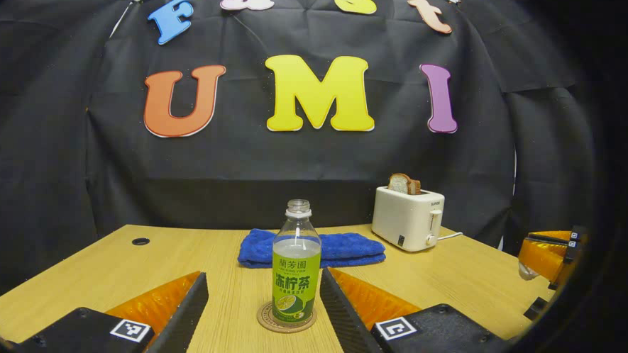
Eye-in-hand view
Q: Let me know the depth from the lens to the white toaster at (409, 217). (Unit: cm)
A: 50.6 centimeters.
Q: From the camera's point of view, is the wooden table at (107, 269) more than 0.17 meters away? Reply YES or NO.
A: YES.
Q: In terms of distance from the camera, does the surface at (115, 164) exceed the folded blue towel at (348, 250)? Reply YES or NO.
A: YES.
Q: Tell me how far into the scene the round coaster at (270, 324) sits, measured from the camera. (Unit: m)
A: 0.245 meters.
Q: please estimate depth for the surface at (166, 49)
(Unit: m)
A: 0.544 meters.
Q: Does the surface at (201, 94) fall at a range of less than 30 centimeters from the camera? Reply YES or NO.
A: NO.
